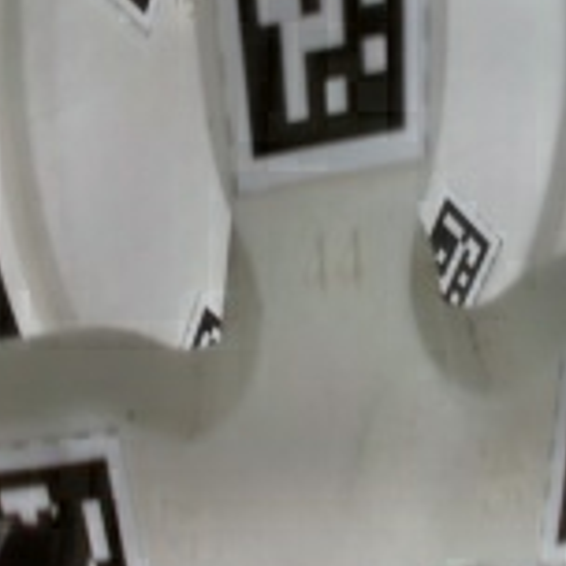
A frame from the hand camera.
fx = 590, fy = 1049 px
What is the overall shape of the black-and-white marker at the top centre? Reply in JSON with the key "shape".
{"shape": "square"}

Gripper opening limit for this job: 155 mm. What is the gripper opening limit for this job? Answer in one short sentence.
The gripper opening limit is 155 mm.

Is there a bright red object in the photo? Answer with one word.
No

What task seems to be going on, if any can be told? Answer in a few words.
Unclear; gripper open over a marked surface

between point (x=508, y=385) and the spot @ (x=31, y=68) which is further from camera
the spot @ (x=31, y=68)

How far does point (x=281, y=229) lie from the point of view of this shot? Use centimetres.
8.0 centimeters

